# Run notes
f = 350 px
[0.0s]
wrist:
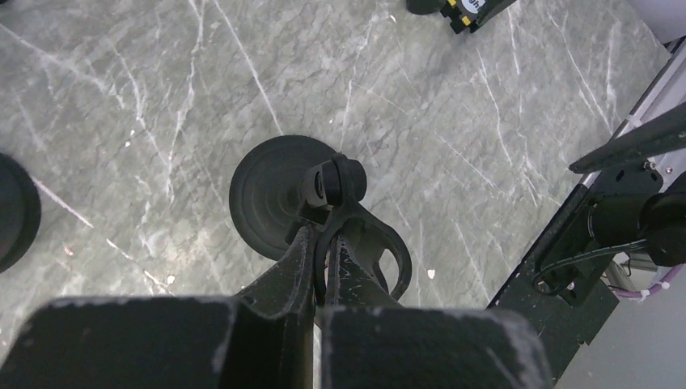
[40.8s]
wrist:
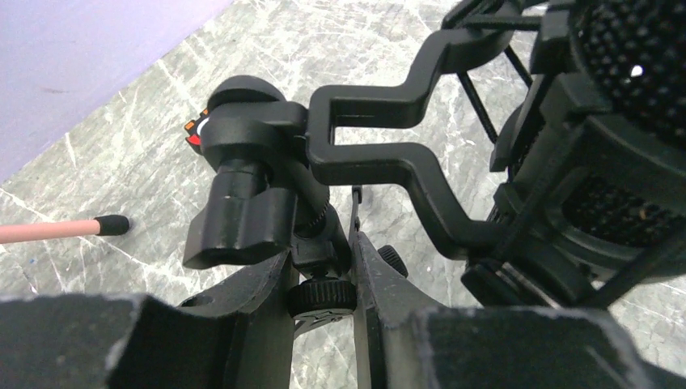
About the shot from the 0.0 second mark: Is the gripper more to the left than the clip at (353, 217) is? yes
